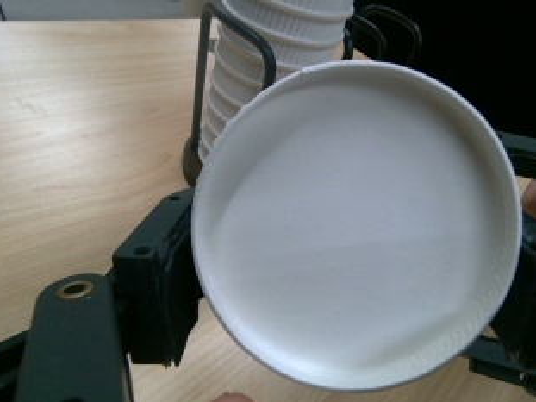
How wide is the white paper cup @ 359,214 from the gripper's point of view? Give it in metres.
Around 0.068 m.
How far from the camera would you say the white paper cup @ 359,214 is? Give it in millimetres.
Around 82 mm.
